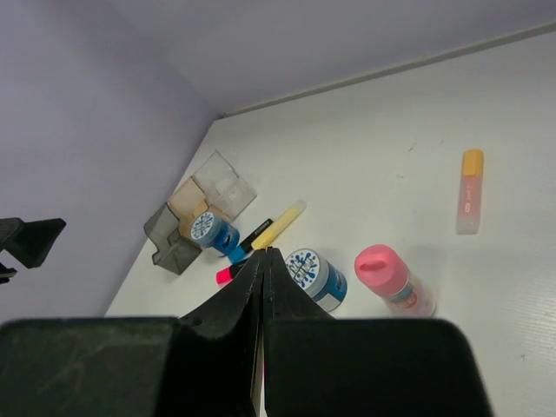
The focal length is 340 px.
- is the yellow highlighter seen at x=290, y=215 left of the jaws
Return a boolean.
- false
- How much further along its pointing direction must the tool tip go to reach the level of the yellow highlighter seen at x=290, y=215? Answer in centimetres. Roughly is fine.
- 29 cm
